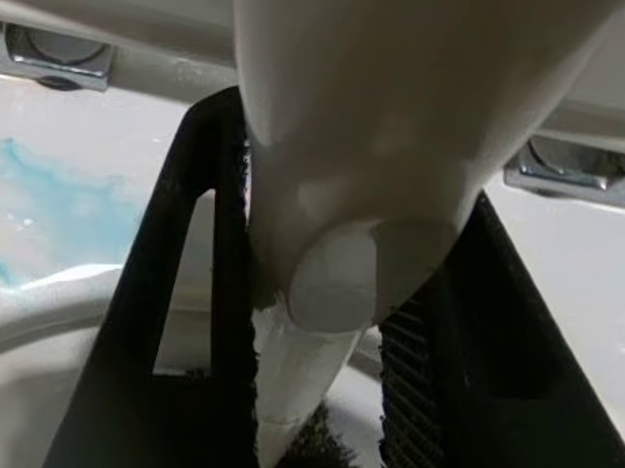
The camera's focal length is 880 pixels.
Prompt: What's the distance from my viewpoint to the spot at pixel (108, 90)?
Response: Approximately 24.4 cm.

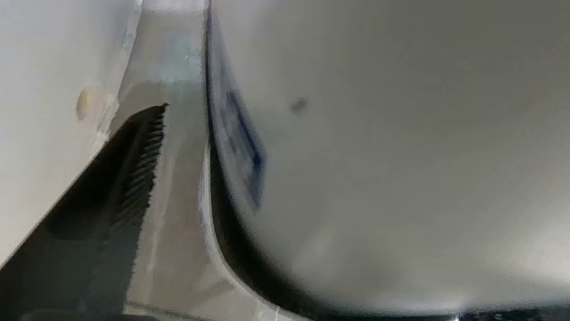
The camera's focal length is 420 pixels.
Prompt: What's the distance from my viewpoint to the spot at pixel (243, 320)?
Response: Approximately 22.8 cm.

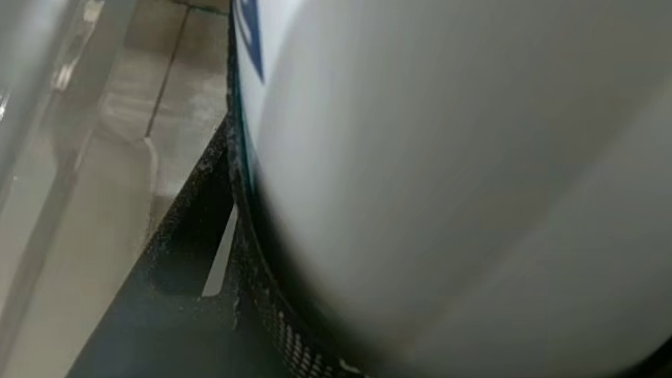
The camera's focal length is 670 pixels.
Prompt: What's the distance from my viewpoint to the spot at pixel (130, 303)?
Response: Approximately 8.0 cm.

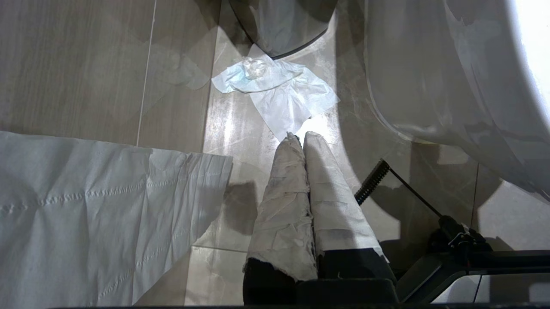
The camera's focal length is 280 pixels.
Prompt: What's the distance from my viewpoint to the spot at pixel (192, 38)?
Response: Approximately 50.1 cm.

